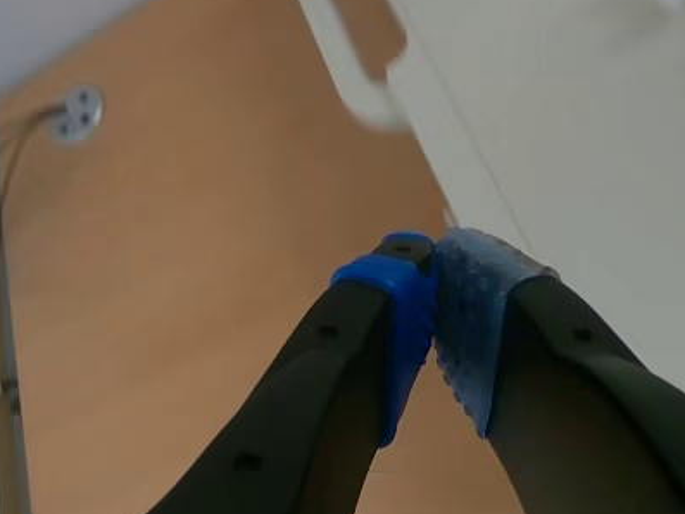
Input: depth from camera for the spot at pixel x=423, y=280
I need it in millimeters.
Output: roughly 118 millimeters
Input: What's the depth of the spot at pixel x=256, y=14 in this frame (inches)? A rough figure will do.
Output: roughly 26 inches
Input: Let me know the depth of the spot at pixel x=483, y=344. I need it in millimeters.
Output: roughly 110 millimeters
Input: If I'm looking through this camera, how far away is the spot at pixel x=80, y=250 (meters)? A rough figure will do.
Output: roughly 0.67 meters
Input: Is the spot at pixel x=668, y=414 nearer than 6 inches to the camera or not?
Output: yes
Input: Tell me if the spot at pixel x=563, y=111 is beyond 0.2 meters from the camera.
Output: yes
